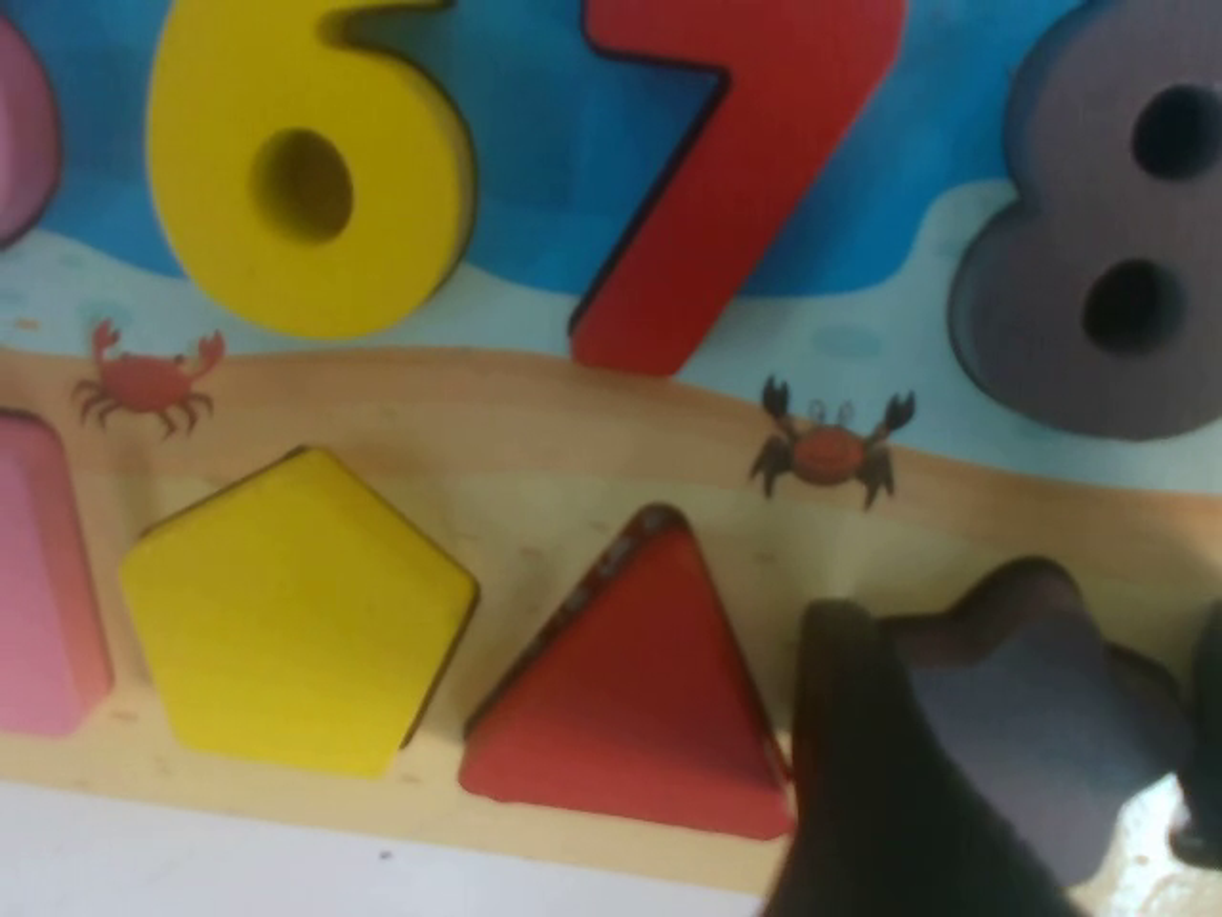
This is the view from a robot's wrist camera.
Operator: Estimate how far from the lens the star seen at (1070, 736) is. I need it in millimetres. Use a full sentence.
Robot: Relative to the camera, the star seen at (1070, 736) sits at a depth of 115 mm.
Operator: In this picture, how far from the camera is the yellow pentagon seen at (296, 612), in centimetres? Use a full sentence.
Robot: Along the camera's viewing axis, the yellow pentagon seen at (296, 612) is 12.1 cm out.
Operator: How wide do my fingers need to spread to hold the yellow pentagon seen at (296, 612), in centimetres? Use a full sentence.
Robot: Edge to edge, the yellow pentagon seen at (296, 612) spans 3.4 cm.
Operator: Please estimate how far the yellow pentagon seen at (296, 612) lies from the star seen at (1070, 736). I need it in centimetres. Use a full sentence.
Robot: Between the yellow pentagon seen at (296, 612) and the star seen at (1070, 736), the distance is 7.9 cm.
